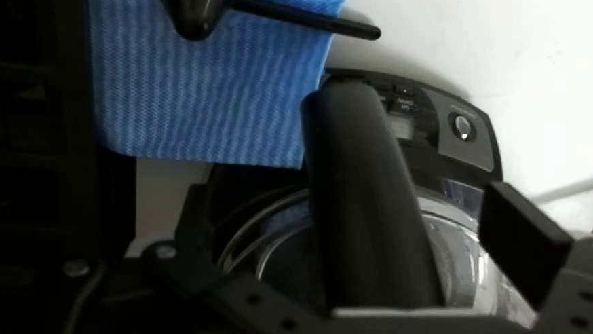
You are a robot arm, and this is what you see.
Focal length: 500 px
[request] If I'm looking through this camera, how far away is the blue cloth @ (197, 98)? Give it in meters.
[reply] The blue cloth @ (197, 98) sits about 0.253 meters away.
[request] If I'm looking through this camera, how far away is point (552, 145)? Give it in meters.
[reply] Point (552, 145) sits about 0.310 meters away.
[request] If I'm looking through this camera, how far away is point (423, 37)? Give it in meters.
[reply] Point (423, 37) sits about 0.267 meters away.
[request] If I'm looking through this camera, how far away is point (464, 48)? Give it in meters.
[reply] Point (464, 48) sits about 0.272 meters away.
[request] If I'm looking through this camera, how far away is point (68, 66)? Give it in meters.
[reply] Point (68, 66) sits about 0.228 meters away.
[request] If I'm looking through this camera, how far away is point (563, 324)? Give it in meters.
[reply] Point (563, 324) sits about 0.089 meters away.
